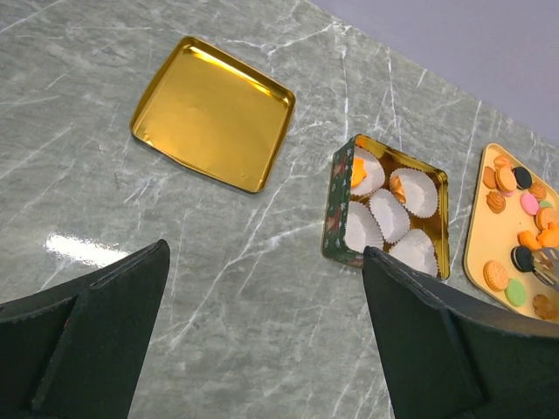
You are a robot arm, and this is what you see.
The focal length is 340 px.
[request] Check whether the width of the smooth yellow tray at (210, 113) is under 3.5 inches.
[reply] No
[request] Which is closer to where the photo was taken from, the orange cookie at (495, 275) or the smooth yellow tray at (210, 113)?
[reply] The smooth yellow tray
